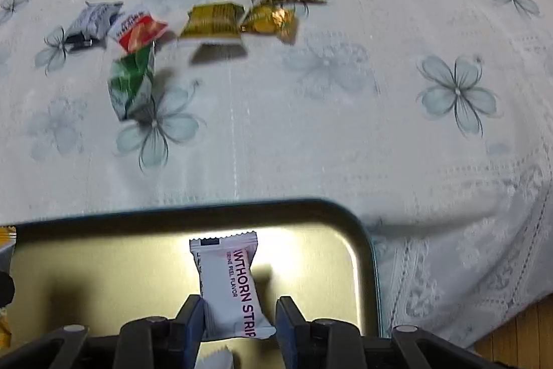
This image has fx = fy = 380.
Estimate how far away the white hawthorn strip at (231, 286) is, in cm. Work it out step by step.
Physical size ≈ 3.8 cm
Edges: (225, 236), (238, 337)
Size in the image = √((238 − 225)² + (337 − 236)²) = 102 px
Distance = focal length × physical size / size in the image = 380 × 3.8 / 102 = 14.2 cm
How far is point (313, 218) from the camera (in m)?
0.24
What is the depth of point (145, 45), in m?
0.28
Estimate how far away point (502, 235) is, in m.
0.22
